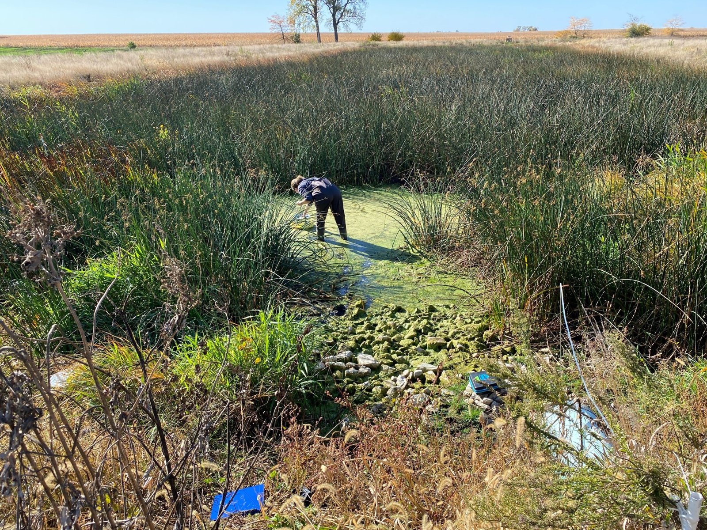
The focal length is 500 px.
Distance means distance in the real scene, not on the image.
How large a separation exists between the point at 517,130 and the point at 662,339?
10.8 feet

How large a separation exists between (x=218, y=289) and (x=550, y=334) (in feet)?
7.51

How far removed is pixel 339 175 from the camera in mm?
6953

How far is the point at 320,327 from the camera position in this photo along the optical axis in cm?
360

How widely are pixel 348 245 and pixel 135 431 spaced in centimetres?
339

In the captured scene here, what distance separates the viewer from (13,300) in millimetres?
3287

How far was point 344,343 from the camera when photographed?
3428mm

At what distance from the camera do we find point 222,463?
92.6 inches

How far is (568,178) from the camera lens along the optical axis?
352 cm

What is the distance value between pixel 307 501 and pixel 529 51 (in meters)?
19.8

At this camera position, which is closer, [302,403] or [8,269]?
[302,403]

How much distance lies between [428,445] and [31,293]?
9.14 ft

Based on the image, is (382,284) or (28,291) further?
(382,284)

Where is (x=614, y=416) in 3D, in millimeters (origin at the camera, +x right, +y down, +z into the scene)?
(888, 515, 1702)

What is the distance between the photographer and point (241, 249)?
3.88 m

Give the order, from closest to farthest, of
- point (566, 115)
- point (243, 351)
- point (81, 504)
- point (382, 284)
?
point (81, 504) → point (243, 351) → point (382, 284) → point (566, 115)

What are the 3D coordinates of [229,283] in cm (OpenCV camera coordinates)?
(-91, 14, 370)

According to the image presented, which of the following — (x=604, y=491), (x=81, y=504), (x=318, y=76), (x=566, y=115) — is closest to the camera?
(x=81, y=504)

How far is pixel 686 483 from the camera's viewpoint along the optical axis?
1.23 meters

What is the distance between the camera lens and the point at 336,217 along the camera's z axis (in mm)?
5133

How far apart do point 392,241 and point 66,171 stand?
10.5ft

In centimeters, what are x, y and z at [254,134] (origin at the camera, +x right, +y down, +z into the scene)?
(-136, -178, 684)
